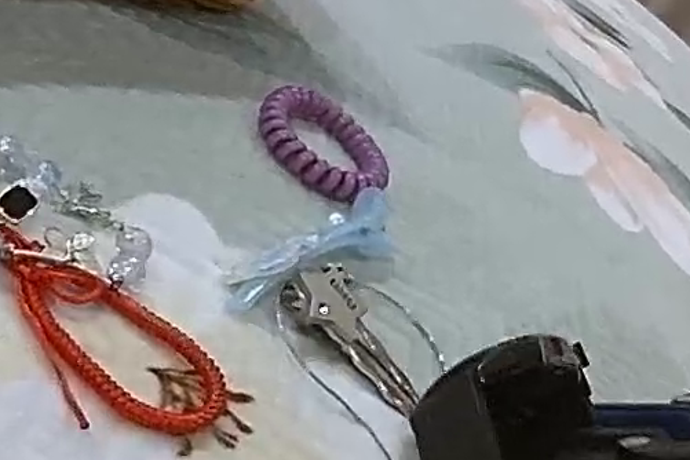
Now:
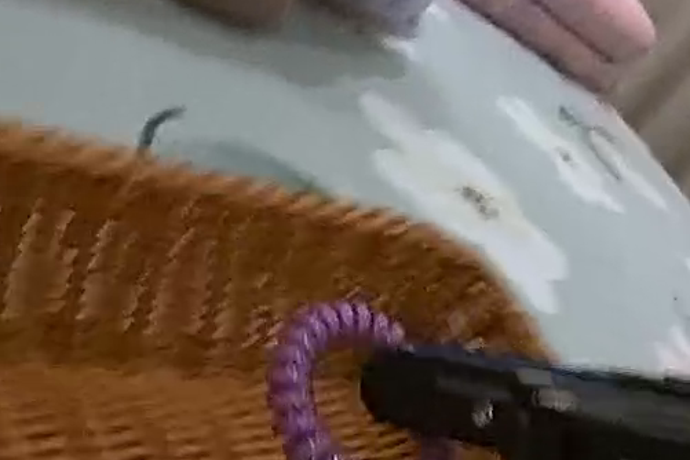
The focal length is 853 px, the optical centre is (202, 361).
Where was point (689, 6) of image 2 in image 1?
out of view
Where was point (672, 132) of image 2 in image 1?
out of view
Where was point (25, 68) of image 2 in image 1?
out of view
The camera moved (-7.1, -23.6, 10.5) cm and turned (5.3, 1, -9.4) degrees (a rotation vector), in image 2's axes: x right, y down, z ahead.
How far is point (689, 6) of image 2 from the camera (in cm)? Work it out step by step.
Match in image 1: out of view, so can't triangulate
Depth by eye ≈ 183.2 cm
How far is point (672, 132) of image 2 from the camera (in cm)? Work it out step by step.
Match in image 1: out of view, so can't triangulate
Depth by eye ≈ 187.5 cm
